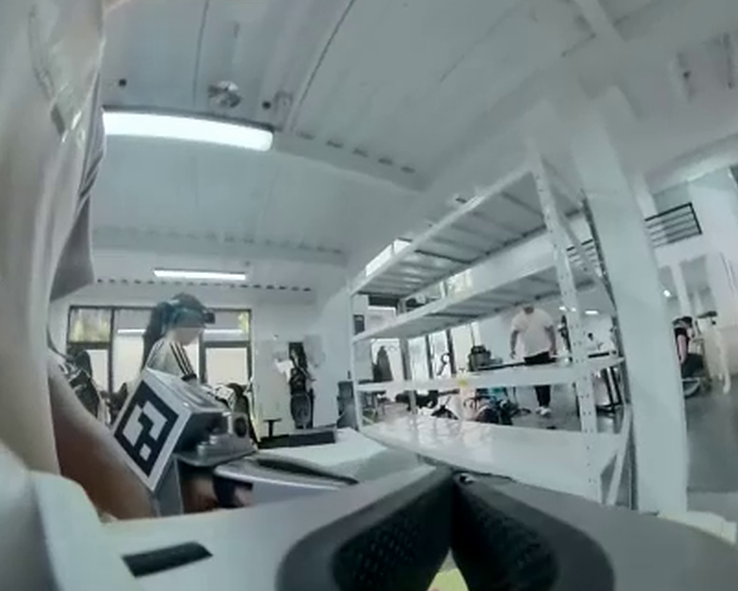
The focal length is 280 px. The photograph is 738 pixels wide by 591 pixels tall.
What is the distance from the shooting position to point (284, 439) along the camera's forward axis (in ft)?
4.787

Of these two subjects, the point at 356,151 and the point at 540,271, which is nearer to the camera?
the point at 540,271

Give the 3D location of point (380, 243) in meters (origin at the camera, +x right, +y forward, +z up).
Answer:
(0.124, 3.471, 0.637)

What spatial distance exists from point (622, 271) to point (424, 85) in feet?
5.733

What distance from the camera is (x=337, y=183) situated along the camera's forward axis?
2.783 metres

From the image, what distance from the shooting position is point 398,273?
2.204m

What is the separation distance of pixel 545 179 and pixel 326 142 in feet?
6.157

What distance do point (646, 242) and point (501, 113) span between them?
1427 mm

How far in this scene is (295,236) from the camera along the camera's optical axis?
3782 mm

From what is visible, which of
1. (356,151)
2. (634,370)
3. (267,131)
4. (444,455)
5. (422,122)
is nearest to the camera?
(634,370)

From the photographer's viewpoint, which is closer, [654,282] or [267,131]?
[654,282]

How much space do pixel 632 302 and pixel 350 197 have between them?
2.762 metres

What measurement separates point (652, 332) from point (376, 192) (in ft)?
8.979

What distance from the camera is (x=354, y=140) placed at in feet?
7.362

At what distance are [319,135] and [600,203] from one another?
6.786 feet

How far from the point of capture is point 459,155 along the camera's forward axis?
6.898 ft

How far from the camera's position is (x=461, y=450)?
129.9 centimetres

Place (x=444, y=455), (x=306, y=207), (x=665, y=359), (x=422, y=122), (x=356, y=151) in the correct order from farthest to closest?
1. (x=306, y=207)
2. (x=356, y=151)
3. (x=422, y=122)
4. (x=444, y=455)
5. (x=665, y=359)

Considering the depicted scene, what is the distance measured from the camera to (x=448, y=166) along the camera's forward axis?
2.230m

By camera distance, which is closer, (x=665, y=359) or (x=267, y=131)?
(x=665, y=359)

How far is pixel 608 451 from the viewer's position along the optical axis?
81.0 cm

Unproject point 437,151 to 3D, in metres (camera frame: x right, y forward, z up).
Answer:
(0.550, 2.339, 1.306)

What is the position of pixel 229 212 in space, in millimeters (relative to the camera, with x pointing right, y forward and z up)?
(-1576, 3100, 920)
